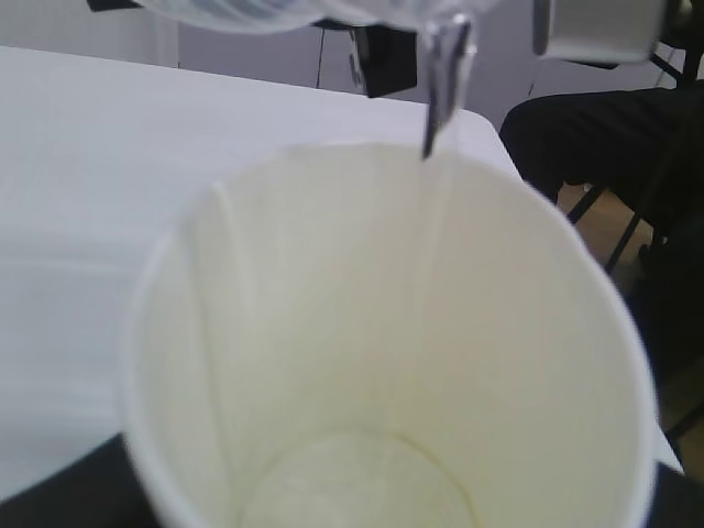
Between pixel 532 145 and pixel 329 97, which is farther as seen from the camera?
pixel 532 145

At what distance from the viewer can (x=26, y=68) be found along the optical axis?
16.82 inches

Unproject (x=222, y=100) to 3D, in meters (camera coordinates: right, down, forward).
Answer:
(-0.104, -0.117, 0.437)

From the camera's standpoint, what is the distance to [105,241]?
277mm

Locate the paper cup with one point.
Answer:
(384, 364)

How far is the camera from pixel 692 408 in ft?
3.55

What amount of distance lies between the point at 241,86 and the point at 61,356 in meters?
0.31

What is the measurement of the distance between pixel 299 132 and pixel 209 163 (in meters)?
0.09

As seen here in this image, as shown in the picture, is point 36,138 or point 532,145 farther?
point 532,145

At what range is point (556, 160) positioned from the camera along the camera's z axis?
1069 mm

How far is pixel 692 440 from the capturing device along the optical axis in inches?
40.09

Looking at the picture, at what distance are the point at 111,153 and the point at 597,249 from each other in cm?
158.7

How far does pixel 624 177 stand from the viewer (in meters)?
1.04

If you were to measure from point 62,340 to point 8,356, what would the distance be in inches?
0.76

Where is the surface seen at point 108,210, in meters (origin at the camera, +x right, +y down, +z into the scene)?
(-0.134, -0.019, 0.298)

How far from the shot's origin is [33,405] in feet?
0.65

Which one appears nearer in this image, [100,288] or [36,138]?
[100,288]

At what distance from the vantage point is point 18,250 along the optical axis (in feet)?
0.86
